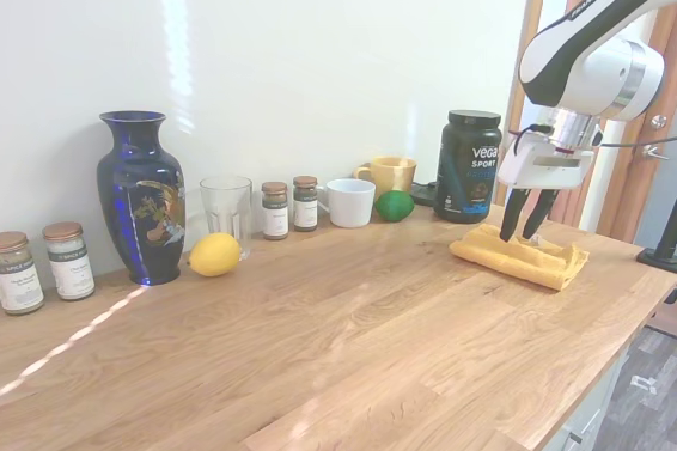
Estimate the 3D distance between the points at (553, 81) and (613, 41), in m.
0.091
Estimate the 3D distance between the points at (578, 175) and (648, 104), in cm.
20.8
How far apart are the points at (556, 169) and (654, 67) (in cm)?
20.0
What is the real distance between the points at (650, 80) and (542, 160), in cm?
17.4
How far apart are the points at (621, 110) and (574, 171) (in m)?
0.185
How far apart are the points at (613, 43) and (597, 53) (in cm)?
2.9
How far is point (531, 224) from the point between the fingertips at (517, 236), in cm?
3.5
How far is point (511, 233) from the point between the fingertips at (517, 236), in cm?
3.7
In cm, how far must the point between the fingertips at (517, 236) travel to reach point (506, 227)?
3.9
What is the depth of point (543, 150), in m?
0.701
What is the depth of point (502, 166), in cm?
71.1
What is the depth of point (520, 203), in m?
0.752
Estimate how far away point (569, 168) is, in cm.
76.8
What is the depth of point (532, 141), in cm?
68.2
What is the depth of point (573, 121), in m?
0.687
